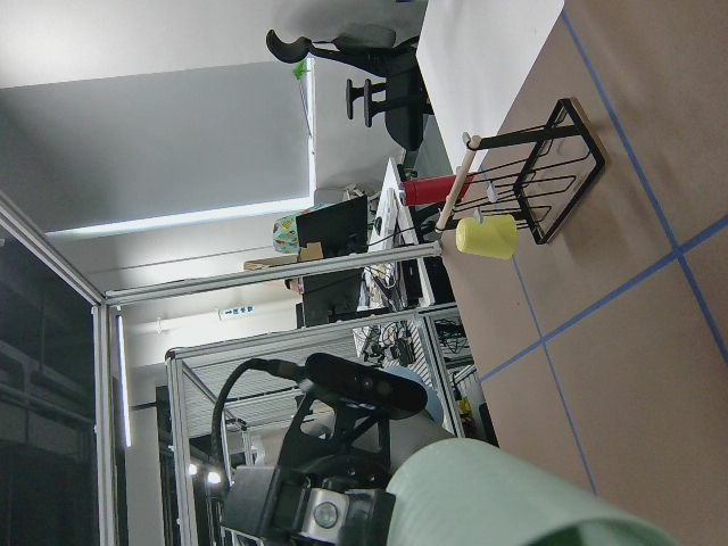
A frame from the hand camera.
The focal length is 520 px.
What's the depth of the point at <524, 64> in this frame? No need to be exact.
Around 1.1 metres
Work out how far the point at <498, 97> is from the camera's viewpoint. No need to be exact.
Around 1.2 metres
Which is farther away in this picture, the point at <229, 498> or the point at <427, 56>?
The point at <427, 56>
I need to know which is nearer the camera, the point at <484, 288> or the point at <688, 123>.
The point at <688, 123>
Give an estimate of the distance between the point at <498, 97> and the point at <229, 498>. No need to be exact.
Around 1.2 metres
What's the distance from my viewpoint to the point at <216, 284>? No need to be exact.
Around 1.4 metres
